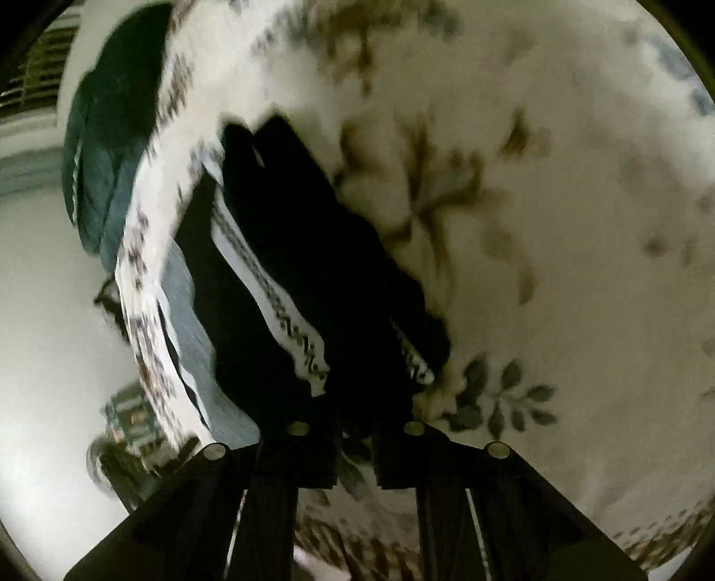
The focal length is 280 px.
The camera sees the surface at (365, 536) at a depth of one hundred ninety-eight millimetres.
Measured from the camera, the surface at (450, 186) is one hundred thirty-five millimetres away.
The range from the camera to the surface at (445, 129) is one hundred thirty millimetres.
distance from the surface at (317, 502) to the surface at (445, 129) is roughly three hundred thirty-eight millimetres
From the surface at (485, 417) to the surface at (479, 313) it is sixty-four millimetres.
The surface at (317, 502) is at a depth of two hundred twenty-eight millimetres.
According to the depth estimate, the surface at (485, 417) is one hundred forty millimetres from the camera.
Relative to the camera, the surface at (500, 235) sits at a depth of one hundred twenty-four millimetres.
